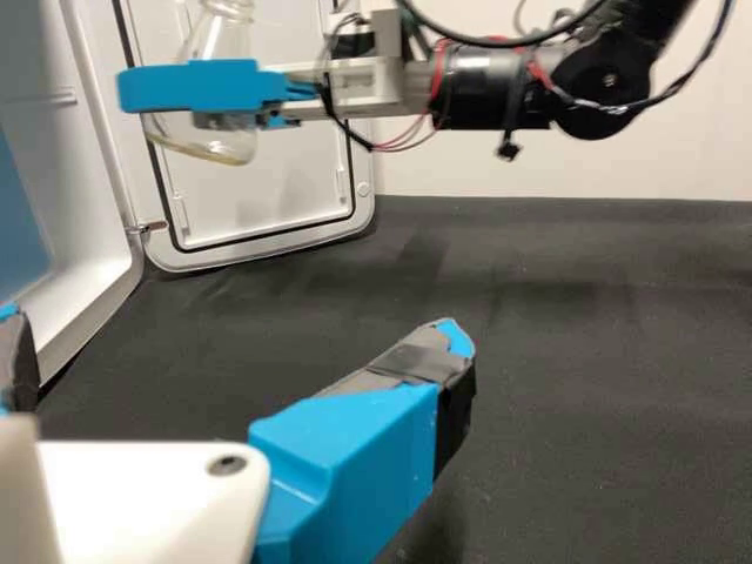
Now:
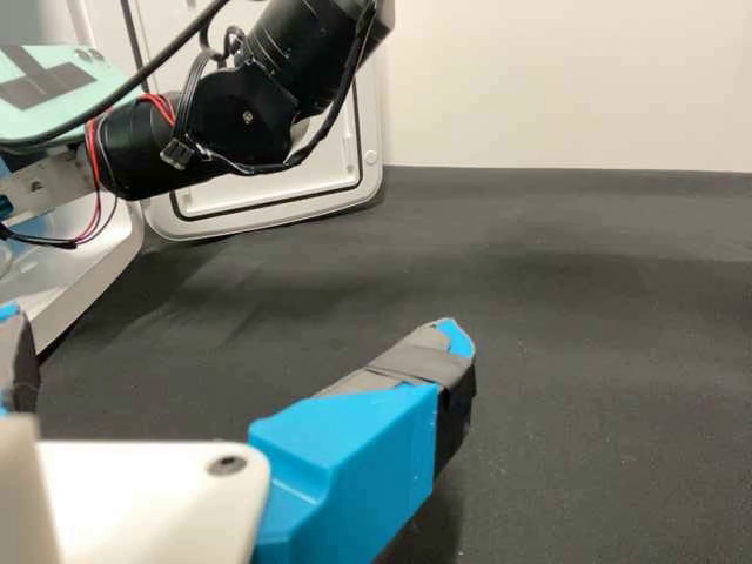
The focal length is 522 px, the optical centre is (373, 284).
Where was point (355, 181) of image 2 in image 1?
[348, 212]
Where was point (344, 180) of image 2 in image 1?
[338, 211]
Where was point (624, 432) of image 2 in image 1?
[603, 453]
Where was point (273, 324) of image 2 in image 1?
[269, 353]
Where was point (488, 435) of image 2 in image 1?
[474, 457]
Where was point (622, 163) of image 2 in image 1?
[605, 191]
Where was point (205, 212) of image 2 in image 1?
[203, 244]
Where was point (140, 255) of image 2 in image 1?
[140, 286]
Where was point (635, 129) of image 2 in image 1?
[616, 159]
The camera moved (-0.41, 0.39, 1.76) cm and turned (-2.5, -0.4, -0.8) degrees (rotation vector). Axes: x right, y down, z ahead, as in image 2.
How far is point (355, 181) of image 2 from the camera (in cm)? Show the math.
Match in image 1: (348, 212)
Lens distortion: small
Without the rotation = (348, 212) rotated by (2.5, 0.4, 0.8) degrees = (353, 188)
Parallax in y = 188 − 181 = 7 px, too small to triangulate
Depth by eye ≈ 61.4 cm
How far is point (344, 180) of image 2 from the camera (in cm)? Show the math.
Match in image 1: (338, 211)
Lens distortion: small
Without the rotation = (338, 211) rotated by (2.5, 0.4, 0.8) degrees = (343, 187)
Parallax in y = 187 − 180 = 7 px, too small to triangulate
Depth by eye ≈ 61.2 cm
